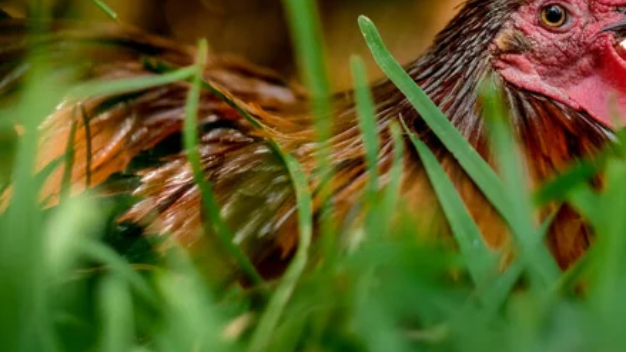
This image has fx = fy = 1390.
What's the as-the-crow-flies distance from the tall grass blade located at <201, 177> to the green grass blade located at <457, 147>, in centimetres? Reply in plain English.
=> The distance is about 7.8 cm.
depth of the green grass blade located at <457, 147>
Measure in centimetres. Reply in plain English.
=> That's 42.7 cm.
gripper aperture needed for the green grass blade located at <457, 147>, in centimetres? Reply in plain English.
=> Somewhere near 0.6 cm.
